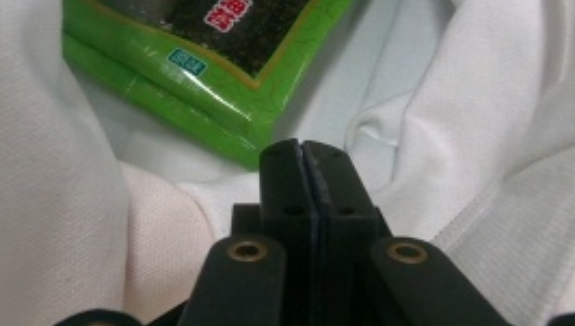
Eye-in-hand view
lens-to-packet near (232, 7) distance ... 183mm
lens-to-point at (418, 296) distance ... 67mm
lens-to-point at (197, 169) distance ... 177mm
